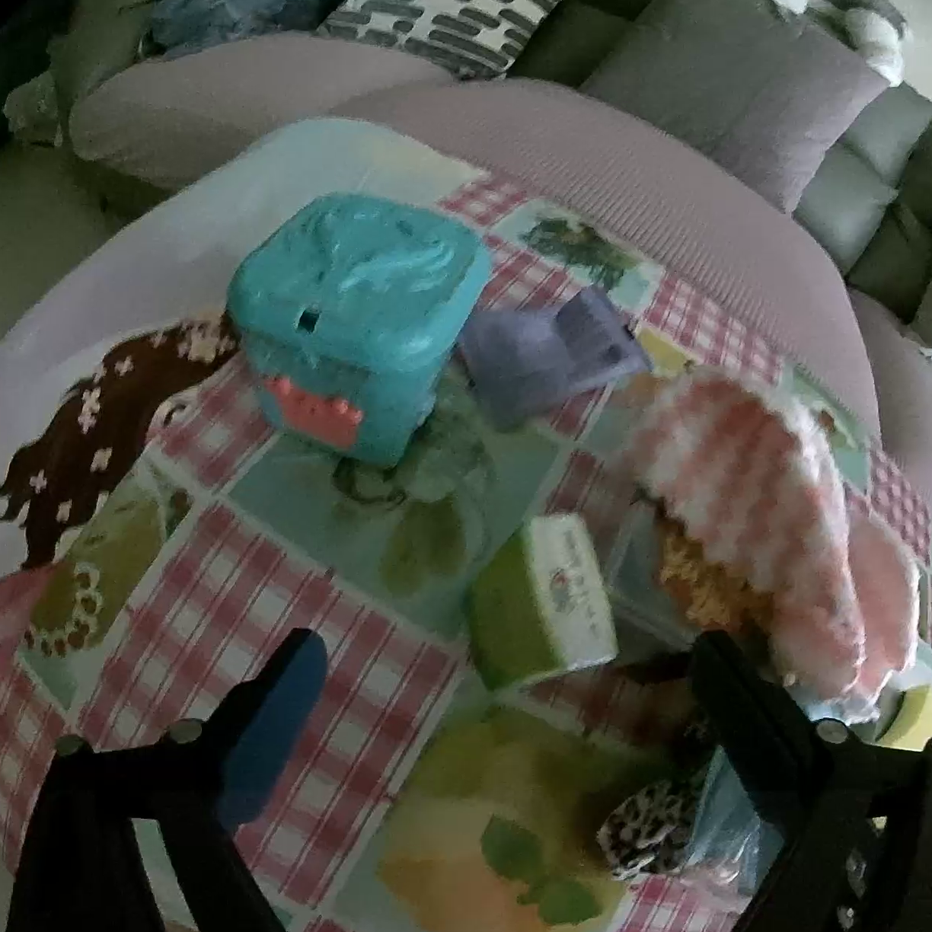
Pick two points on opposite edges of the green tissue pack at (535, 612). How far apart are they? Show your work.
True size: about 4.3 cm
Opposite edges: (514, 532), (553, 676)
Size in the image = sqrt((553 - 514)^2 + (676 - 532)^2) = 149 px
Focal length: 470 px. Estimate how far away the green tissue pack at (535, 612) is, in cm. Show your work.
Depth = focal length * true size / size in the image = 470 * 4.3 / 149 = 13.6 cm
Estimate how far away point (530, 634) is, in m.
0.131
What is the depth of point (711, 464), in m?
0.154
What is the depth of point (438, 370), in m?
0.152
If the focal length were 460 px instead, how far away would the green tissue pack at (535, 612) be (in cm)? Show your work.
Depth = focal length * true size / size in the image = 460 * 4.3 / 149 = 13.3 cm
